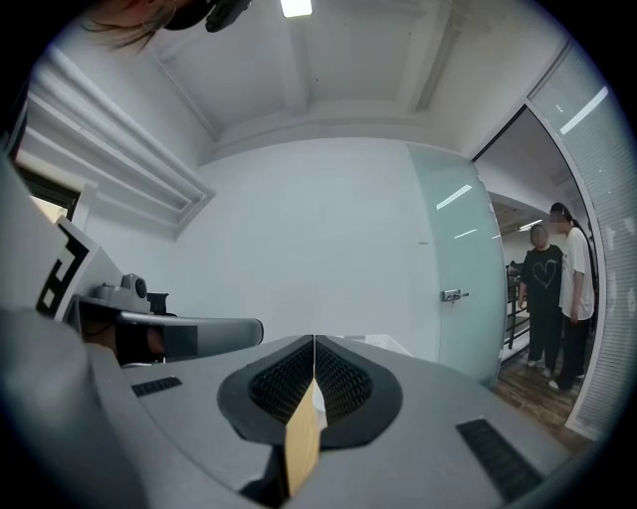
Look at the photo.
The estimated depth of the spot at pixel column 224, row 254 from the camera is 115.6 centimeters.
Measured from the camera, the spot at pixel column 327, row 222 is 112.0 centimeters away.
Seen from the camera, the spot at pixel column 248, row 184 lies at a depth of 124.1 centimeters.
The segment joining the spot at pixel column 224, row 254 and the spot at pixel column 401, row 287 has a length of 141.8 centimeters.
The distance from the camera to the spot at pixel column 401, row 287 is 100.1 centimeters.
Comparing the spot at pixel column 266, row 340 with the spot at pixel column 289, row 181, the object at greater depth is the spot at pixel column 289, row 181.
